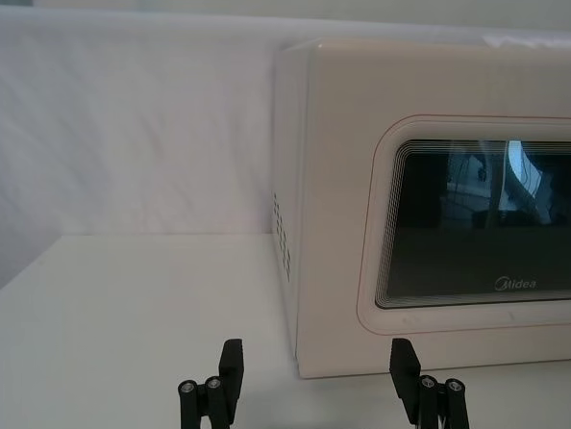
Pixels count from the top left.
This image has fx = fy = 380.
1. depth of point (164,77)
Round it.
0.49 metres
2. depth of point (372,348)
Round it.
0.29 metres
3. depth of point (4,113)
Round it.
0.49 metres
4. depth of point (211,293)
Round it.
0.44 metres
